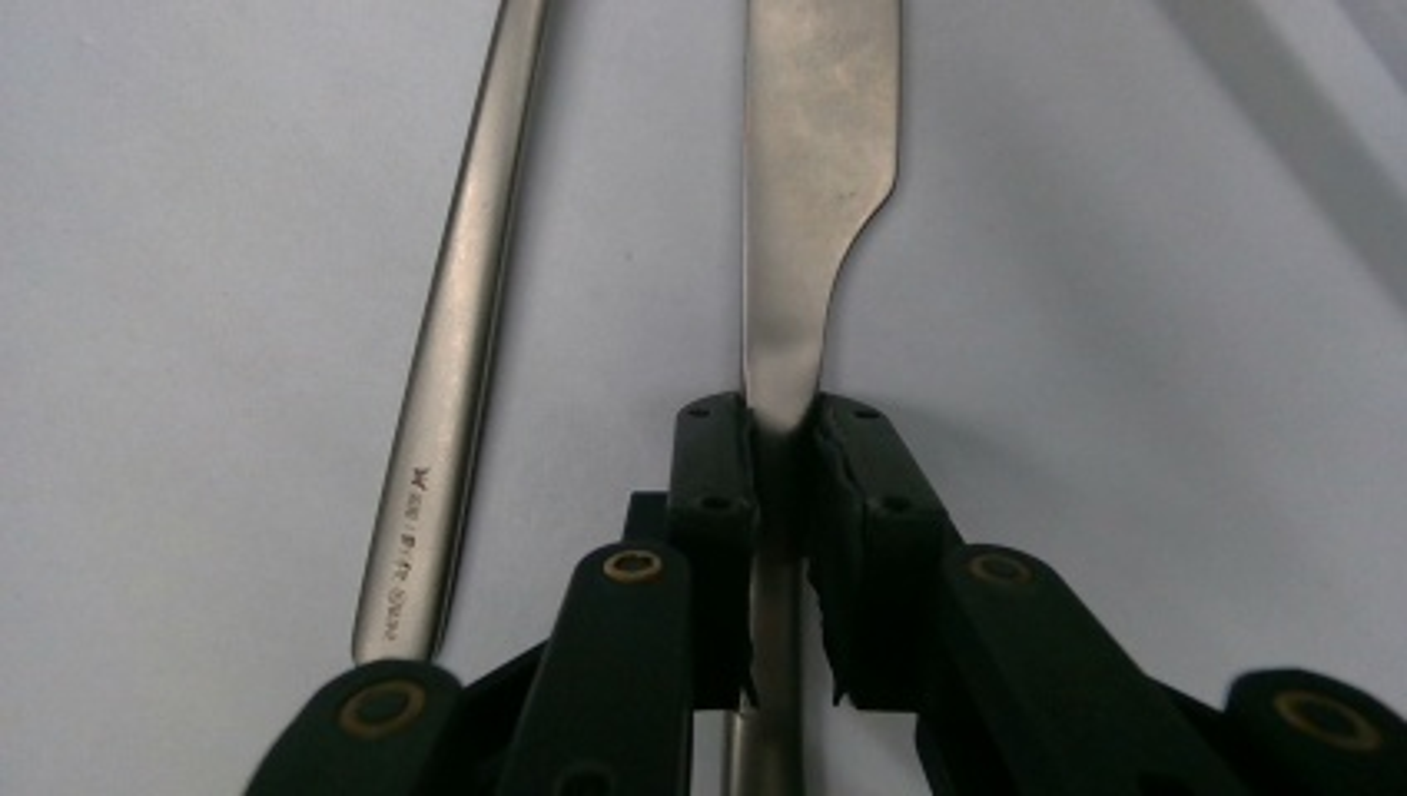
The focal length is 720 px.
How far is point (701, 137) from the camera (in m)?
0.099
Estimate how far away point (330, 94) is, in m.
0.100
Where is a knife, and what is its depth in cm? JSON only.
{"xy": [824, 41], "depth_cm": 8.0}
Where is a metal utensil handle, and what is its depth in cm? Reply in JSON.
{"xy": [406, 585], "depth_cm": 11.3}
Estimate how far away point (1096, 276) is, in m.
0.101
